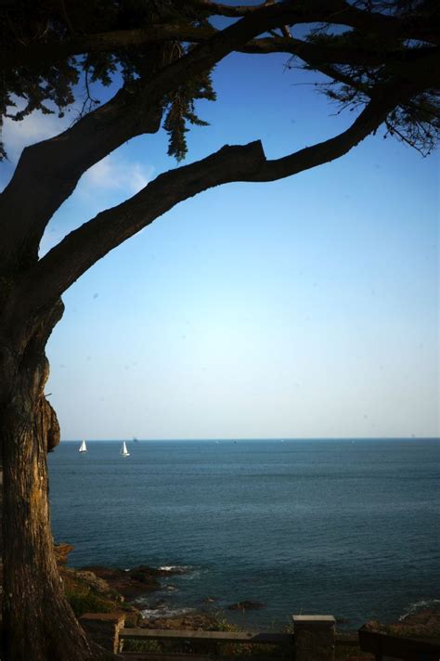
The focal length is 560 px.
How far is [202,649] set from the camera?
31.9ft

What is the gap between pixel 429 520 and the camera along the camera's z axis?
5528 cm

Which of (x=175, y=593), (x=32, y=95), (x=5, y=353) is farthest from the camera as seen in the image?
(x=175, y=593)

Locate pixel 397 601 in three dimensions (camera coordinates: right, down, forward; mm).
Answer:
(9161, 13945, 28906)

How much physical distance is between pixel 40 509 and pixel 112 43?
6.39 m

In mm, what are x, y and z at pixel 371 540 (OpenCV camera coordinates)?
(12117, 16786, 44781)

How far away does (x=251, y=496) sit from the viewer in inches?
3031

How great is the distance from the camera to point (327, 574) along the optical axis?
34.2 metres

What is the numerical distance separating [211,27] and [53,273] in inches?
191

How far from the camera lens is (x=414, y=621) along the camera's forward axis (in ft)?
82.6

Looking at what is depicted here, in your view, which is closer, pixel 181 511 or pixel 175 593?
pixel 175 593

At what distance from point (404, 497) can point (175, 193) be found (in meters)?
75.2

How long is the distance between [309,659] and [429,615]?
22646 millimetres

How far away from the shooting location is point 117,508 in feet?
213

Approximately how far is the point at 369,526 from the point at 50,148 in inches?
2000

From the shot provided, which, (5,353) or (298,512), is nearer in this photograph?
(5,353)

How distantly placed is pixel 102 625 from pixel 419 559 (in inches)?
1433

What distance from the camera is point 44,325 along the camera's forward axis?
7305mm

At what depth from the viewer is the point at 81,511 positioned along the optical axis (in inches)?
2429

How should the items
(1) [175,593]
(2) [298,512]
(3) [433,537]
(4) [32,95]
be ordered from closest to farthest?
(4) [32,95]
(1) [175,593]
(3) [433,537]
(2) [298,512]

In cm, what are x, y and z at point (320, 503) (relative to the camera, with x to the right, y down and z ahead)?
(1220, 2097, 6794)

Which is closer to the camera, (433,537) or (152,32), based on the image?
(152,32)

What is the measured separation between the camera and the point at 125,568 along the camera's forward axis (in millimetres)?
36312
